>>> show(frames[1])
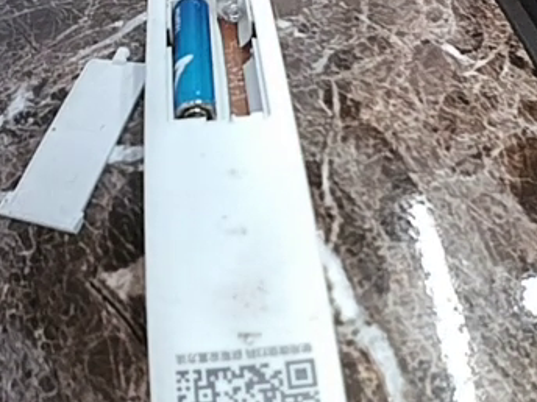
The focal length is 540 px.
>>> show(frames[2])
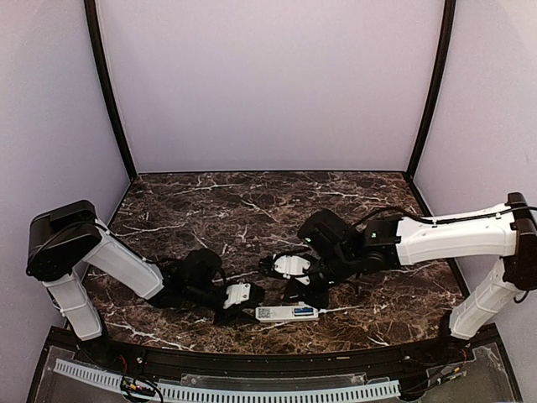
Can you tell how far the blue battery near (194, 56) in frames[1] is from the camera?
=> 12.9 cm
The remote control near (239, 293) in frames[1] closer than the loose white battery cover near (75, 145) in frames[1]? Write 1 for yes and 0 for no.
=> 1
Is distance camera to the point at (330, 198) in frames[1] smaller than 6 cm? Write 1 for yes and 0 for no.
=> 0
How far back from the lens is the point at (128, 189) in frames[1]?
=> 14.0 cm
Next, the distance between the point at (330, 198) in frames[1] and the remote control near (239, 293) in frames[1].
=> 4.6 cm
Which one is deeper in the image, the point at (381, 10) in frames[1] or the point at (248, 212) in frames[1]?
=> the point at (381, 10) in frames[1]
